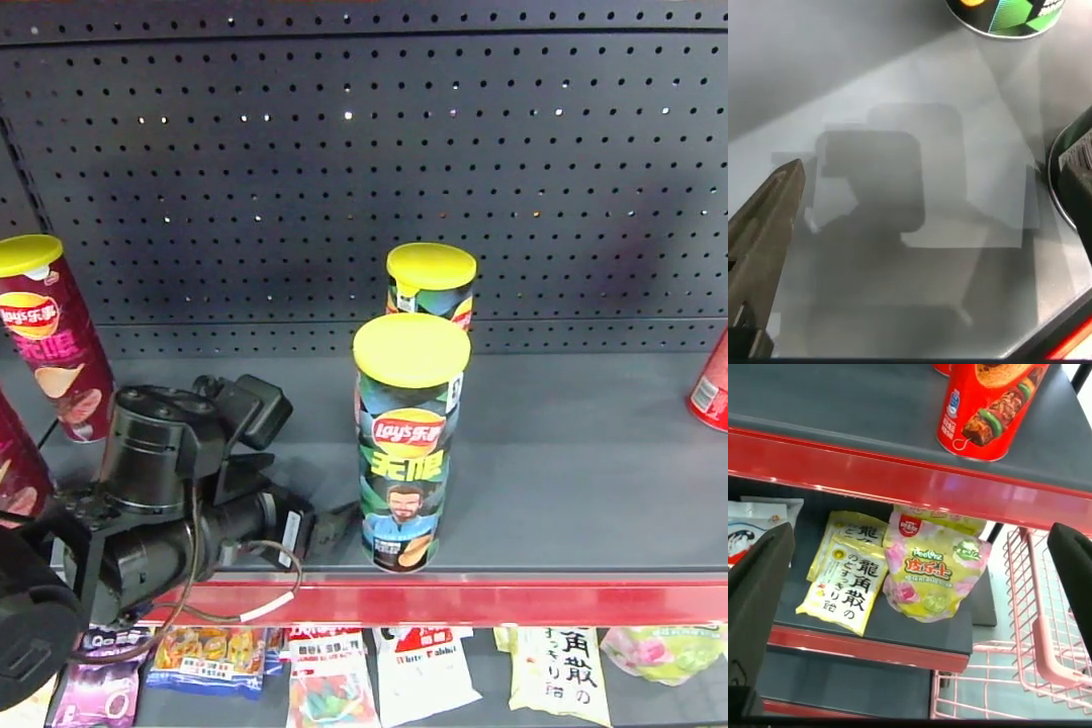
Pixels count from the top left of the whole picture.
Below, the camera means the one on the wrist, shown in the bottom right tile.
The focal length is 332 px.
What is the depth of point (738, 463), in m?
0.28
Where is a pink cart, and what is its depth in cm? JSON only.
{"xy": [1048, 651], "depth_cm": 40.7}
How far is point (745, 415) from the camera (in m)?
0.28
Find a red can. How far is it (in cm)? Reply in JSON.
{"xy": [991, 404], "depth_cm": 23.7}
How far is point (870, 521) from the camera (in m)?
0.75
